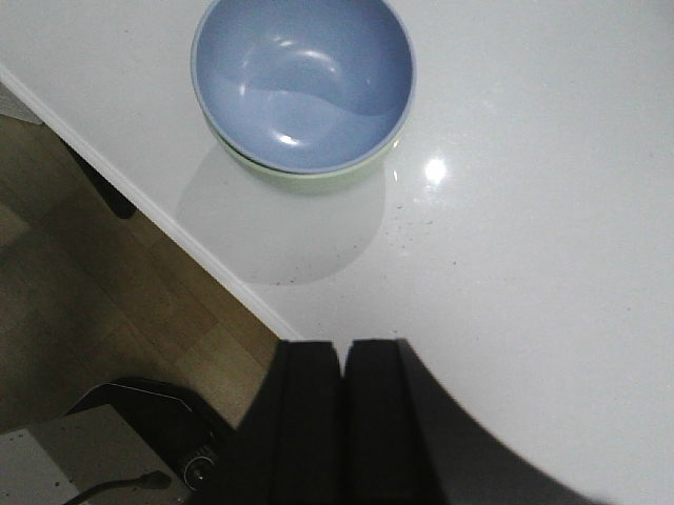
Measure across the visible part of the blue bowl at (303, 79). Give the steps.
True span ≈ 13.2 cm
Edge pixels: (194, 88), (411, 88)
Apparent span = 411 - 194 = 217 px
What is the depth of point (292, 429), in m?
0.084
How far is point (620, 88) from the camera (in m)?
0.403
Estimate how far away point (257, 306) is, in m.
0.331
